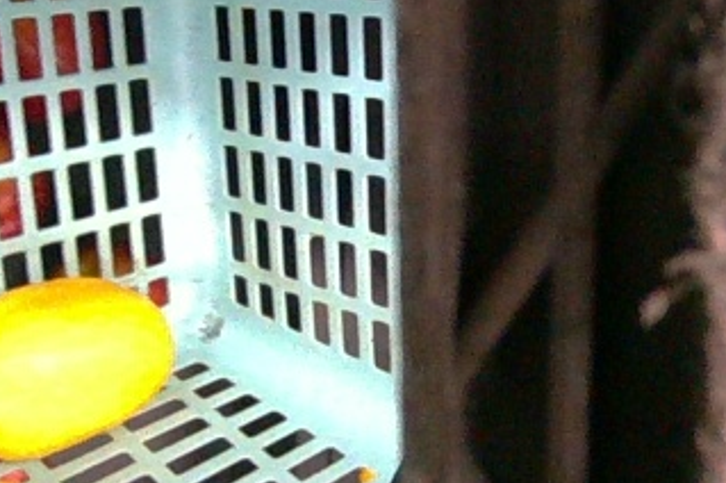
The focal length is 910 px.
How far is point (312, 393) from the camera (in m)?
0.337
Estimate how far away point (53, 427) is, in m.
0.300
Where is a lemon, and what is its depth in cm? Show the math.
Location: (55, 367)
Edge pixels: (17, 290), (82, 440)
Size in the image = √((82 - 17)² + (440 - 290)²) = 163 px
True size ≈ 5.5 cm
Distance = focal length × true size / size in the image = 910 × 5.5 / 163 = 30.7 cm
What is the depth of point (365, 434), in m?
0.315
